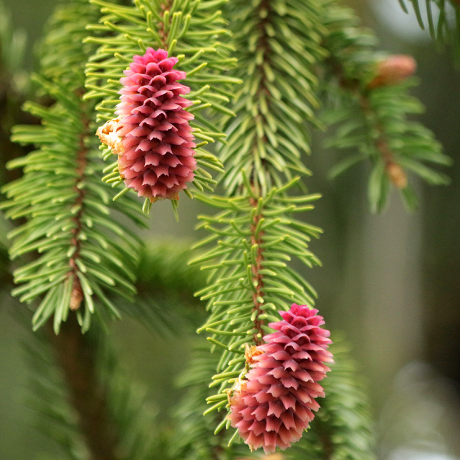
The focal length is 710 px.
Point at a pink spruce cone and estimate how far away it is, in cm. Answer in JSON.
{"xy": [155, 128], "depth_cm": 18.2}
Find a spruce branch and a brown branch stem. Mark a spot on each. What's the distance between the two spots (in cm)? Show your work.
Spruce branch: pixel (251, 273), depth ≈ 20.6 cm
Brown branch stem: pixel (257, 275), depth ≈ 21.0 cm
Offset in the image plane ≈ 0.2 cm
Depth offset = 21.0 - 20.6 = 0.4 cm
Straight-line distance = √(offset in the image plane² + depth offset²) = √(0.2² + 0.4²) = 0.4 cm
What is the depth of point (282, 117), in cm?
23.6
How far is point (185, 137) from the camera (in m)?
0.184
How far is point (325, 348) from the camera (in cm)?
18.2
